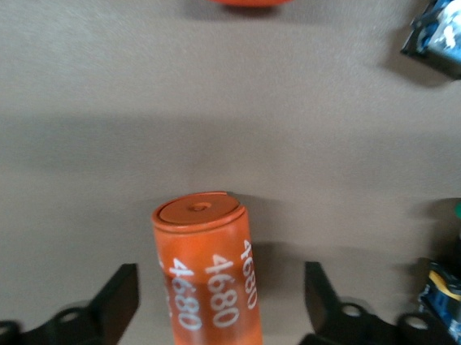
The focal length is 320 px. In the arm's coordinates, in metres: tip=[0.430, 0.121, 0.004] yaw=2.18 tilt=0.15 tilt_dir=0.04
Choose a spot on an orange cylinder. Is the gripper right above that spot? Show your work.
Orange cylinder: pixel (201, 229)
Going straight down, the gripper lands at: (222, 272)
Offset right in the image ≈ -0.004 m
Offset up in the image ≈ 0.037 m
Image right, in the arm's axes = (cos(yaw), sin(yaw)) = (cos(2.18), sin(2.18)) = (-0.572, 0.820)
Image up, in the arm's axes = (-sin(yaw), cos(yaw)) = (-0.820, -0.572)
Move = offset right × image right + offset up × image up = -0.004 × (-0.572, 0.820) + 0.037 × (-0.820, -0.572) = (-0.028, -0.024) m
New position = tip + move = (0.430, 0.121) + (-0.028, -0.024) = (0.402, 0.097) m
Distance to move = √((-0.028)² + (-0.024)²) = 0.037 m
Lined up (within 0.02 m)? 0.037 ≥ 0.02, so no
